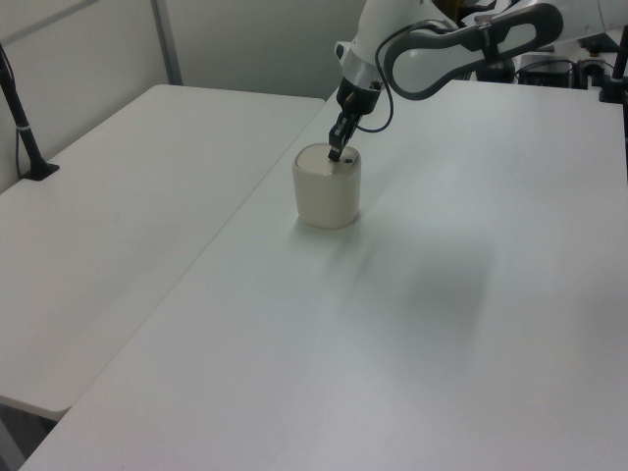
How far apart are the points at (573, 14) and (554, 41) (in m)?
0.042
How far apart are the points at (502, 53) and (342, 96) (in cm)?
30.7
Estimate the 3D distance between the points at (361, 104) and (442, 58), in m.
0.215
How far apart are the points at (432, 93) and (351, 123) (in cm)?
22.0
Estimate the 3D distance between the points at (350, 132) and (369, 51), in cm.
17.2
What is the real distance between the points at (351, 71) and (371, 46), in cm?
5.8
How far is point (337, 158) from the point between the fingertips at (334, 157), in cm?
1.3
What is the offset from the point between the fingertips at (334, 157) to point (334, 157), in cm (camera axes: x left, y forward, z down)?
0.1, -1.8, 0.2
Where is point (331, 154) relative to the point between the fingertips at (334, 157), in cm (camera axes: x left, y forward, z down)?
0.6, -1.9, -0.3
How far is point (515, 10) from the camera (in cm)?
84.5
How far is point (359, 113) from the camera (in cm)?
108.4
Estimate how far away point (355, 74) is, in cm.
103.2
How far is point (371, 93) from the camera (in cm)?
106.5
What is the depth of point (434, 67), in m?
0.891
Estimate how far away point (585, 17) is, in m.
0.835
